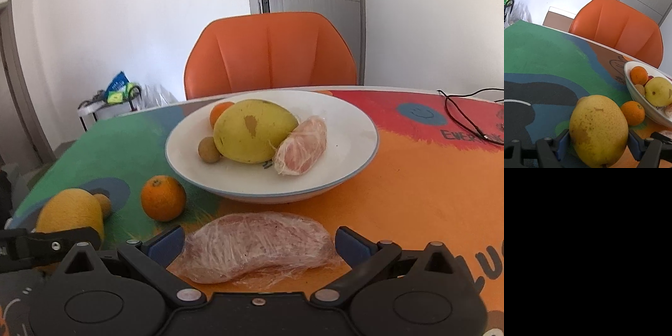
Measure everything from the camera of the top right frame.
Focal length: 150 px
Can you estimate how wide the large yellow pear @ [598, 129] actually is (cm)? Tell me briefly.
Roughly 5.3 centimeters.
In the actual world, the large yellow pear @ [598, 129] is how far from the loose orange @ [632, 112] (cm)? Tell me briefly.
~10.4 centimeters
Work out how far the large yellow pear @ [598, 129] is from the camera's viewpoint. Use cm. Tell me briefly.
About 11.7 centimeters.
